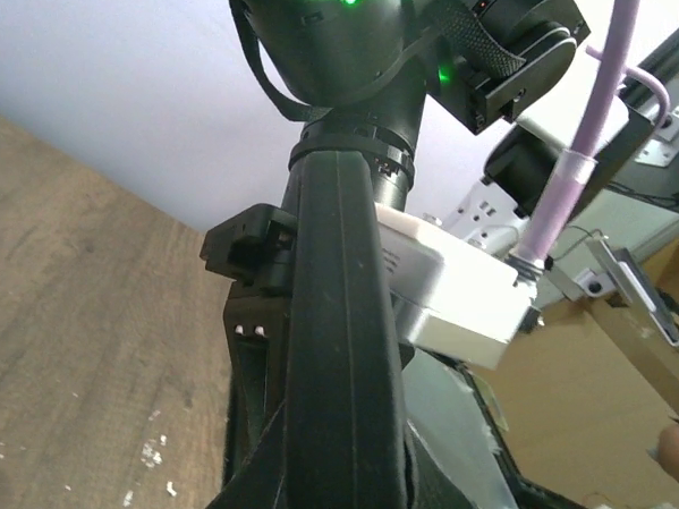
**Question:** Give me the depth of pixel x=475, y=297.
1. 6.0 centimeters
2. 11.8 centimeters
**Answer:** 2

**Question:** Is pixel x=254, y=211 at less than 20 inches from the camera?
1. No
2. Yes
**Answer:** 2

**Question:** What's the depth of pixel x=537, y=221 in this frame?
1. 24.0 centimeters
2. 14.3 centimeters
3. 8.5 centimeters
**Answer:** 2

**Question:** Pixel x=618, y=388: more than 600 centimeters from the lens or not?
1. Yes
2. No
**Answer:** 2

